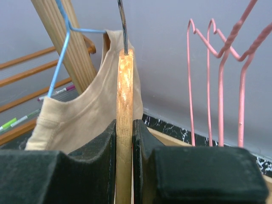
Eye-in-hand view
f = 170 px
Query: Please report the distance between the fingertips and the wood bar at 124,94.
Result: 0.046 meters.
